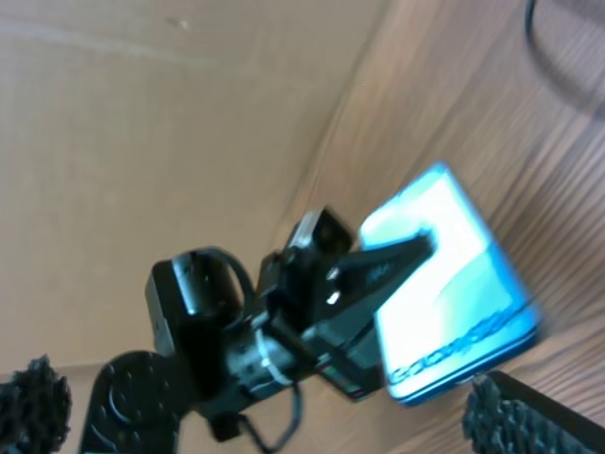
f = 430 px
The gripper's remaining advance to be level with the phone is 3.9 in.
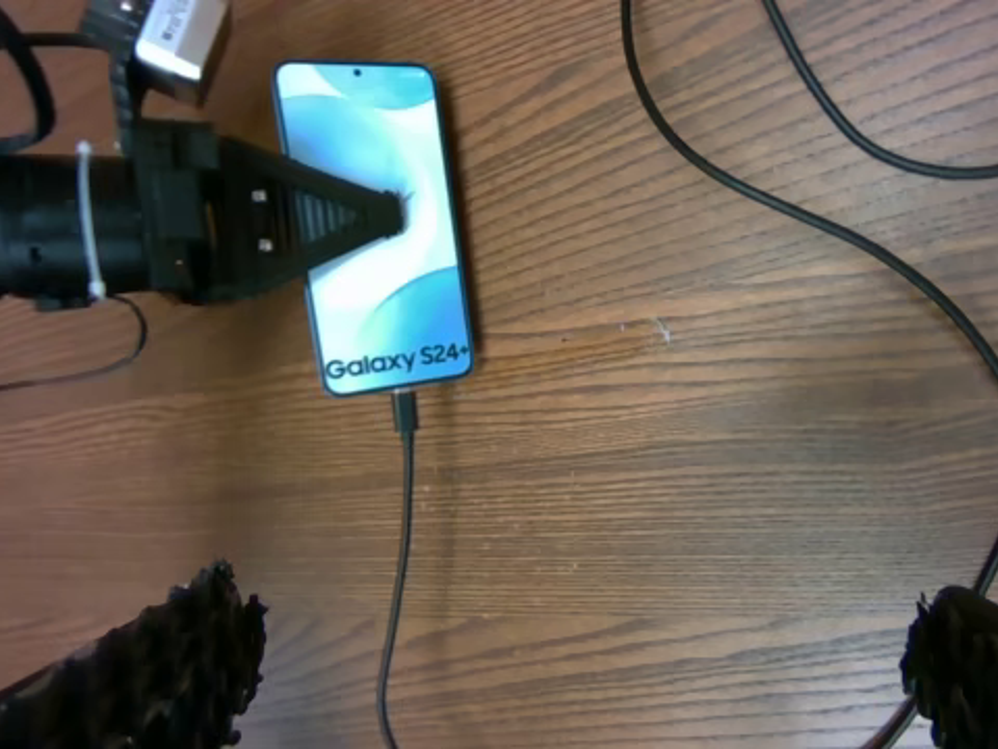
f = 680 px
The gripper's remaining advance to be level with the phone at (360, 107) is 10.9 in.
